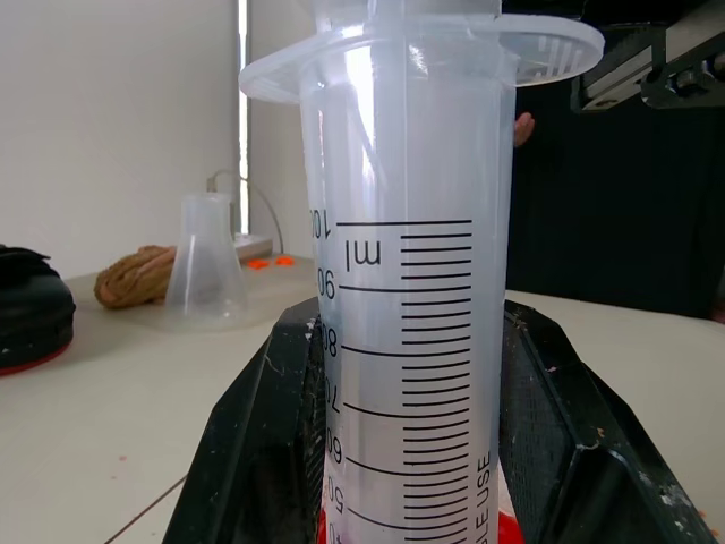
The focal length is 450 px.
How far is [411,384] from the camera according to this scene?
0.07 meters

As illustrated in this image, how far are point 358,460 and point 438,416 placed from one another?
1.8cm

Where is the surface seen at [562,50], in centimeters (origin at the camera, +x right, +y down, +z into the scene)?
(3.3, -3.7, 7.3)

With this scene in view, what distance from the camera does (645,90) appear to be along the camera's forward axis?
0.327 ft

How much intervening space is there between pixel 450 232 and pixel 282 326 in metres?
0.03

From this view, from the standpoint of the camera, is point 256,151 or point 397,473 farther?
point 256,151

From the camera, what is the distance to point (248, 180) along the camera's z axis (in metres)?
0.98

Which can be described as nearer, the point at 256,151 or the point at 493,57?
the point at 493,57

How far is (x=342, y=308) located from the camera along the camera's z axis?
0.08m

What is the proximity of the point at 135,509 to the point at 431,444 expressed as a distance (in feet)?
0.65

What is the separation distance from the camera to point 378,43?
0.07m

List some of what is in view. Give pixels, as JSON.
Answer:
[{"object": "rope coil", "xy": [136, 274]}]

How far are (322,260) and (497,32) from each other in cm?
4.5

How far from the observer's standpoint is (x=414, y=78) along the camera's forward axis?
6.7 centimetres

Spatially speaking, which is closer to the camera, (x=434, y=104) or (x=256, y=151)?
(x=434, y=104)

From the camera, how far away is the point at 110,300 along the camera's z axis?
475mm

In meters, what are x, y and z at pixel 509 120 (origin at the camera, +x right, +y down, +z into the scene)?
(0.025, -0.025, 0.074)

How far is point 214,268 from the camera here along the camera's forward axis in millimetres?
436
